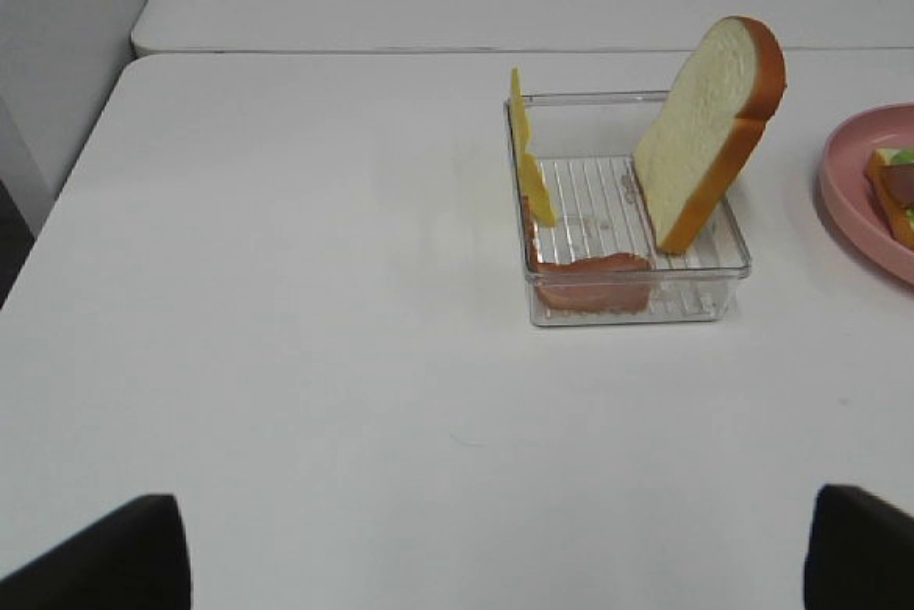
I need to know whether the yellow cheese slice seen at (528, 172) is less than 61 cm from the hand's fingertips. Answer yes or no.
Answer:
Yes.
move needed by the fingertips to reach the bread slice seen at (727, 89), gripper frame
Answer:
Right by 14.3 cm, up by 4.8 cm and forward by 38.4 cm.
